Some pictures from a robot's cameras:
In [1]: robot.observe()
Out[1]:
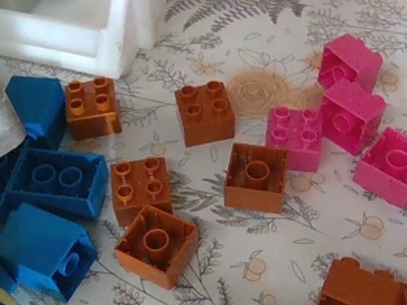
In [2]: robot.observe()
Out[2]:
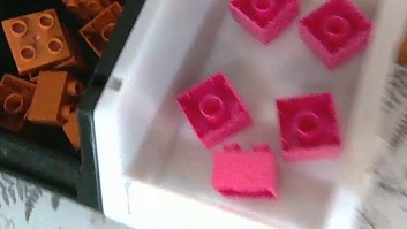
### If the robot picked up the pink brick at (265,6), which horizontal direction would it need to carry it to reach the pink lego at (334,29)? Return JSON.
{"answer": "right"}

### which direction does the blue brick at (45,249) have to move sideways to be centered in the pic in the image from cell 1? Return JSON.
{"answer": "right"}

